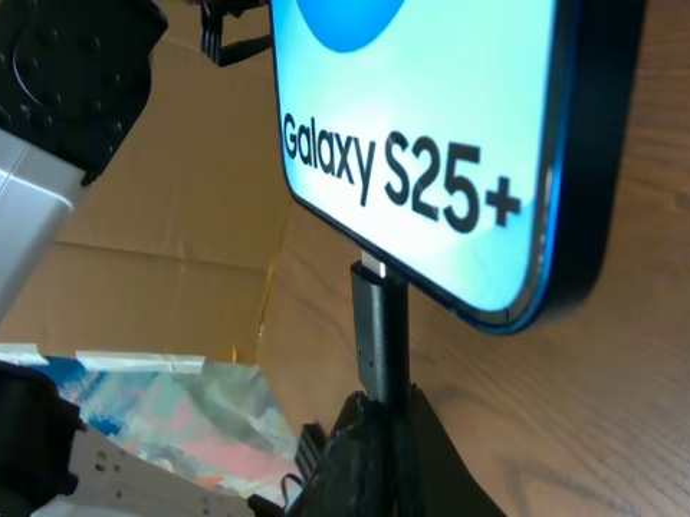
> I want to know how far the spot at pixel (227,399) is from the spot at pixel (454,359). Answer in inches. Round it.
30 in
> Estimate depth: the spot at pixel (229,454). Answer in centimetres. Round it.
111 cm
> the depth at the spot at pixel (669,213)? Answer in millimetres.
276 mm
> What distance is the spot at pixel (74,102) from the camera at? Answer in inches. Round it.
7 in
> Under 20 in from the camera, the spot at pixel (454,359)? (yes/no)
yes
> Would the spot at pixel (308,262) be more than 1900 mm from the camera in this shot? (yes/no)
no
